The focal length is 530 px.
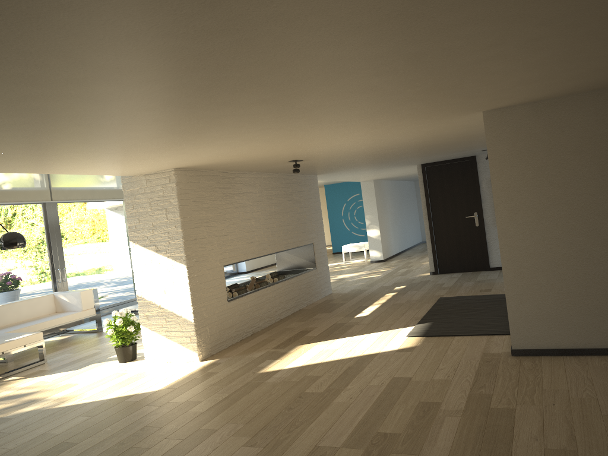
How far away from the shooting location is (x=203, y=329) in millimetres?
5375

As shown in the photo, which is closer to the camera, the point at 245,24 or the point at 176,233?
the point at 245,24

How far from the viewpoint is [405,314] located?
6261mm

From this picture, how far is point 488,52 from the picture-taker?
2432 mm

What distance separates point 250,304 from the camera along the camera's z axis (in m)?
6.26

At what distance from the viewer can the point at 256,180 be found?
6.74 metres

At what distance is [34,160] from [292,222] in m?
4.25

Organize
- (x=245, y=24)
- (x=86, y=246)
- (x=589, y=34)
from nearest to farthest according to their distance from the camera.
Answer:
(x=245, y=24)
(x=589, y=34)
(x=86, y=246)

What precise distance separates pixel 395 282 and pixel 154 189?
4924 mm

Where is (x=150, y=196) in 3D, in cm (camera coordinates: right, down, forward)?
(-157, -25, 538)

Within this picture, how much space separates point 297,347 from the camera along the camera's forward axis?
17.6 feet

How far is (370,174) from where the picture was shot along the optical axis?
1019 cm

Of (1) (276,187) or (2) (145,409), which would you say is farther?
(1) (276,187)

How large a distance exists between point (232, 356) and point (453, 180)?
5.38m

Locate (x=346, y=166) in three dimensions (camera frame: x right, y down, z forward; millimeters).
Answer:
(620, -798, 7688)

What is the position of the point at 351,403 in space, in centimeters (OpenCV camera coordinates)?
(33, 125, 361)

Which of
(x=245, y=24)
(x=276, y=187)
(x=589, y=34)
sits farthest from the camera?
(x=276, y=187)

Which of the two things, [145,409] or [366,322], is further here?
[366,322]

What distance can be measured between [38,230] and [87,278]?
1251mm

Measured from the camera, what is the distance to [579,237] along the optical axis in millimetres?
3932

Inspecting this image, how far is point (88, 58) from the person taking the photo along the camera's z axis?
1832 mm

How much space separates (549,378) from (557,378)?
0.17 feet

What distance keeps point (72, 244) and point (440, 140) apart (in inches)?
256
